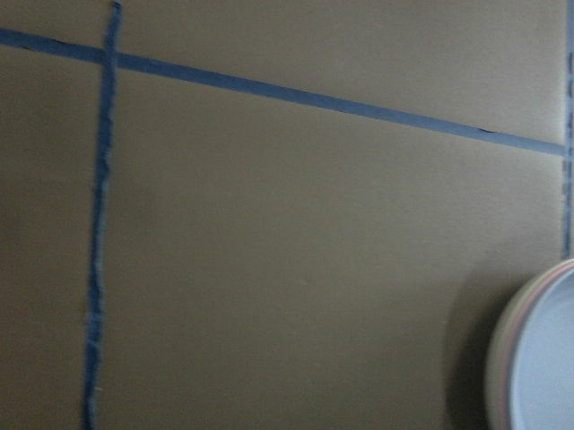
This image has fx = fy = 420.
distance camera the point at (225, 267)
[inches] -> roughly 11 inches
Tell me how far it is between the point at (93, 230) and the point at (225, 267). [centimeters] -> roughly 9 centimeters
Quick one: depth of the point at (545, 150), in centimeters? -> roughly 36 centimeters
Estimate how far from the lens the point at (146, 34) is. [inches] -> roughly 11 inches
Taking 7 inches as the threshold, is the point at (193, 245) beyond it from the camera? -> yes
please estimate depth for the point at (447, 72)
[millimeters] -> roughly 331 millimeters
